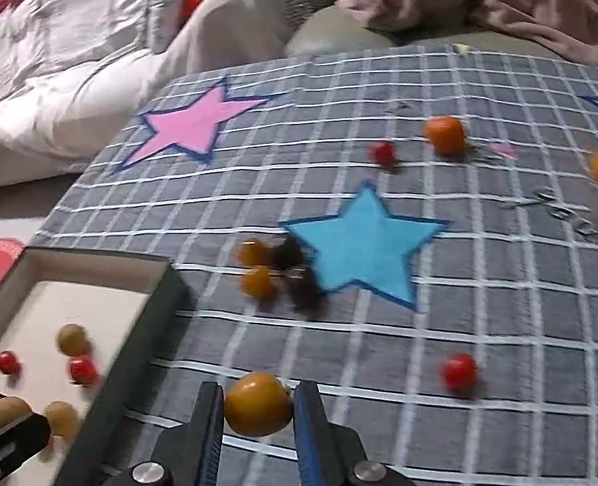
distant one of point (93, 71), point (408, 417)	point (93, 71)
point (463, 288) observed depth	0.256 m
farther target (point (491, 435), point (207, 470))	point (491, 435)
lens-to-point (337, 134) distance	0.412 m
